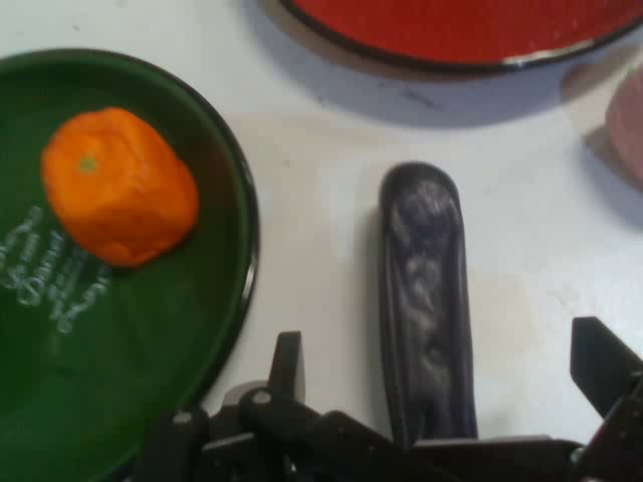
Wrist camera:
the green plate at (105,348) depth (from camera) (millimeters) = 278
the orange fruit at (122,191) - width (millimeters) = 71
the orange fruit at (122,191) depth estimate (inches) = 10.0
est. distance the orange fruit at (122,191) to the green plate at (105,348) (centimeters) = 7.6
